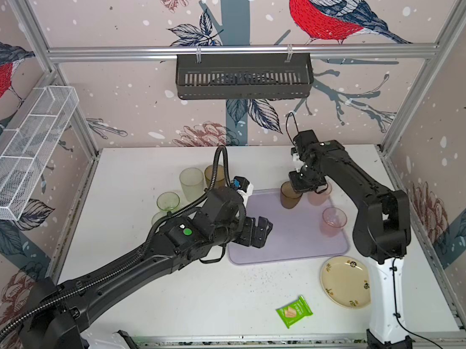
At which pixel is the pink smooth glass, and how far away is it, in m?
(330, 226), 0.922 m
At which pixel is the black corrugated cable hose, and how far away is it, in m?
(205, 194), 0.586 m
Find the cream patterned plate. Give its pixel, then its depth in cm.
(344, 280), 87.3 cm
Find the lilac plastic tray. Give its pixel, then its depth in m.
(296, 232), 0.985 m
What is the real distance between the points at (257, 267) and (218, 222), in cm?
39.7
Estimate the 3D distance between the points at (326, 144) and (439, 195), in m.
0.489
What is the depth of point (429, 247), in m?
1.007
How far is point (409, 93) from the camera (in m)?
1.063
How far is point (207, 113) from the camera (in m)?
1.151
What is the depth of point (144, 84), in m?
1.058
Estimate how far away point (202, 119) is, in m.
1.170
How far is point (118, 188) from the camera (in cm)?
110.8
